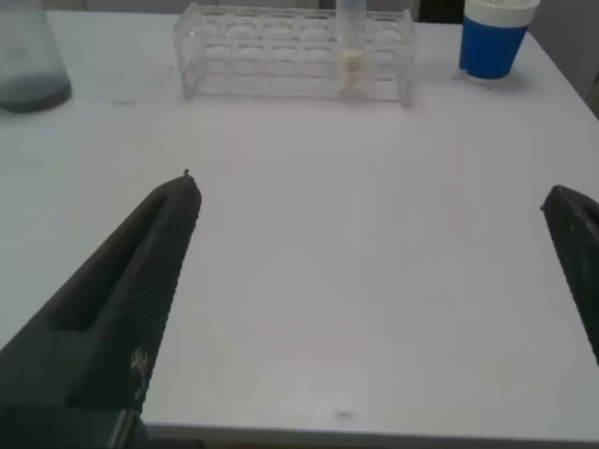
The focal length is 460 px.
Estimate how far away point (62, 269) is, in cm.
30.7
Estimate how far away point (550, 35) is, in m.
1.496
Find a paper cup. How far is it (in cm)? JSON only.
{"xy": [497, 23], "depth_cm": 47.0}
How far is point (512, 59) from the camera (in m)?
0.512
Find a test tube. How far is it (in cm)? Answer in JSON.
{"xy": [354, 34], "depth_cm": 44.9}
